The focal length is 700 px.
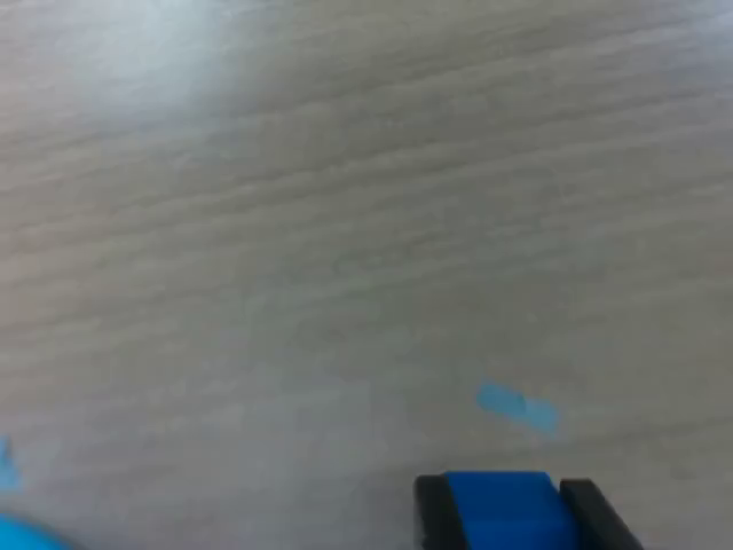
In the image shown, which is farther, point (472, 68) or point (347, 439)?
point (347, 439)

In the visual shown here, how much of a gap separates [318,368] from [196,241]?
0.158 ft

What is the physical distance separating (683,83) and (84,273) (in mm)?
163

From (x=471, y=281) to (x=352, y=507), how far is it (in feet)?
0.24

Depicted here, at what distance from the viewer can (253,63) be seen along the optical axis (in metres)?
0.18

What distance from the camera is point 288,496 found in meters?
0.20

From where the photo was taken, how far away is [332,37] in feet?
0.58

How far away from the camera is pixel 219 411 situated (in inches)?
7.78

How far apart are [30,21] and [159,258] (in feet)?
0.22

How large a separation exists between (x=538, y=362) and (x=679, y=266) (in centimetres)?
4.5

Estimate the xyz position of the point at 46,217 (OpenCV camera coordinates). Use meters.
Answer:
(-0.084, -0.016, 0.187)

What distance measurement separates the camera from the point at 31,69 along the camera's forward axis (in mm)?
178

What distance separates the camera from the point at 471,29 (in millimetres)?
175

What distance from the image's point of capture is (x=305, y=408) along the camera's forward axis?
0.20m

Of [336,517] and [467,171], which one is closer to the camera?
[467,171]

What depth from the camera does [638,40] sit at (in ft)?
0.57

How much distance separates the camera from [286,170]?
183 millimetres

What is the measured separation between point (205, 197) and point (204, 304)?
29mm

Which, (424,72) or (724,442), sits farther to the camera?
(724,442)

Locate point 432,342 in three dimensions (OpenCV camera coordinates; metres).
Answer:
(0.018, 0.018, 0.192)

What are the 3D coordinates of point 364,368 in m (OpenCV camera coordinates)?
(0.000, 0.025, 0.194)
